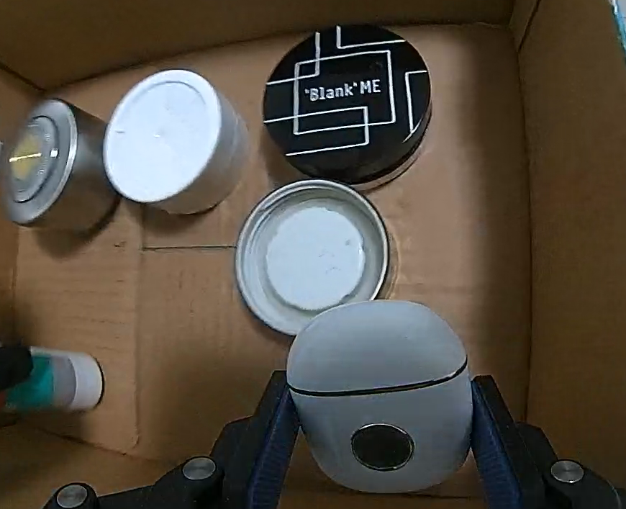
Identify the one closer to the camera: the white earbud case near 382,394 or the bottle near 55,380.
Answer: Comparing the white earbud case near 382,394 with the bottle near 55,380, the nearer to the camera is the white earbud case.
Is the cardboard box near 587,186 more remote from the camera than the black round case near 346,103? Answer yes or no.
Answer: no
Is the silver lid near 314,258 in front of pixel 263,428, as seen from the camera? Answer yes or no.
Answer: no
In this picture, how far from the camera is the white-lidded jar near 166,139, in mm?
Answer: The white-lidded jar near 166,139 sits 191 millimeters from the camera.
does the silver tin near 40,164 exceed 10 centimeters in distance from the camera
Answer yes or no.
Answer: yes
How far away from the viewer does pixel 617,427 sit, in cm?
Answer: The camera sees pixel 617,427 at a depth of 8.8 centimeters.
